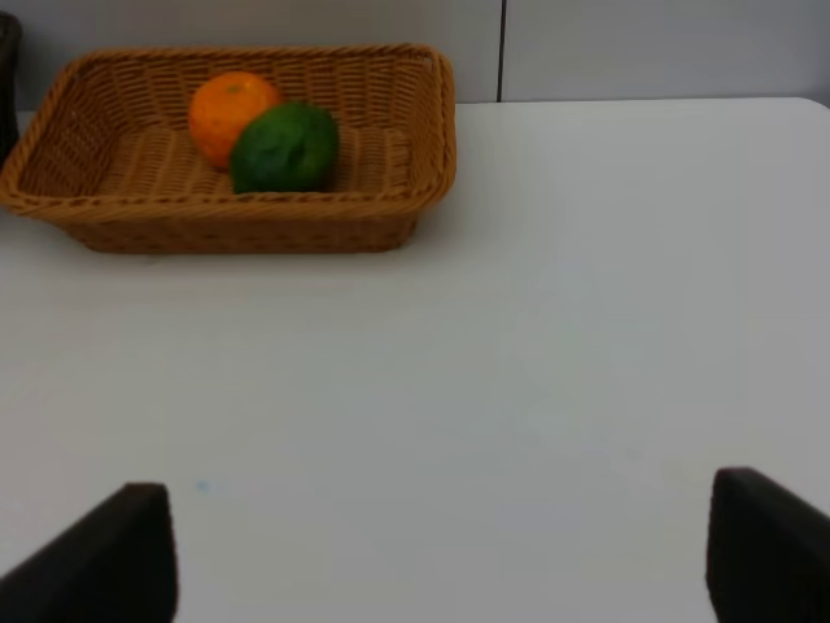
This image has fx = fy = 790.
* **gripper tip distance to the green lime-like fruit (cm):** 43.5
